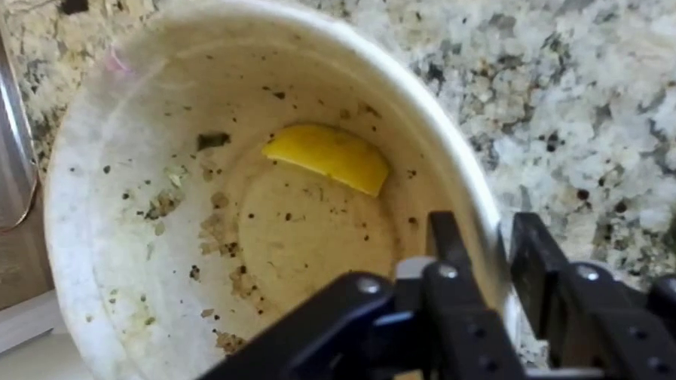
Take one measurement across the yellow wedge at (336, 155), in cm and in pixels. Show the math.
Actual size ≈ 5.1 cm
Edges: (277, 133), (389, 175)
Size in the image = √((389 - 277)² + (175 - 133)²) = 120 px
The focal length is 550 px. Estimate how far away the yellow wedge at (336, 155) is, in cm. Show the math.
Distance = focal length · actual size / size in the image = 550 · 5.1 / 120 = 23.4 cm
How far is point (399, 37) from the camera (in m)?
0.231
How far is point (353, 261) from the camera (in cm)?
24.7
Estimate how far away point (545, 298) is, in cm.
13.8
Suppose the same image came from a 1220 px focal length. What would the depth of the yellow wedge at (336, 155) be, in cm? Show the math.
Distance = focal length · actual size / size in the image = 1220 · 5.1 / 120 = 51.9 cm
